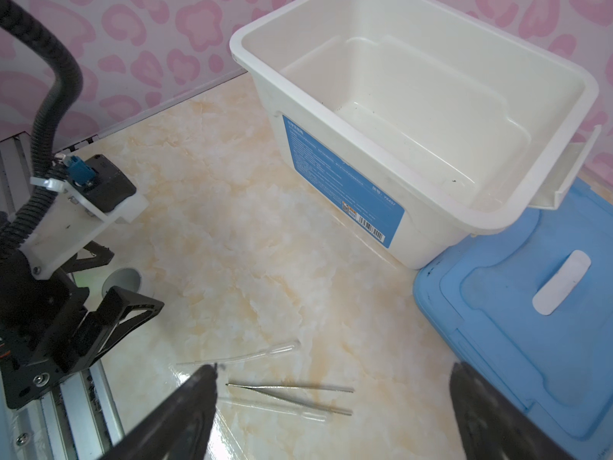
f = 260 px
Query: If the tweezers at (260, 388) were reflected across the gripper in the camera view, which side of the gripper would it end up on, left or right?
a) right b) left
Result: a) right
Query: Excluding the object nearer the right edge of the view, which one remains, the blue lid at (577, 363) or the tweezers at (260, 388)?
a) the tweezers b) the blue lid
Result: a) the tweezers
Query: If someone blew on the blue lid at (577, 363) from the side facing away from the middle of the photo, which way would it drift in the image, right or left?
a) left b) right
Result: a) left
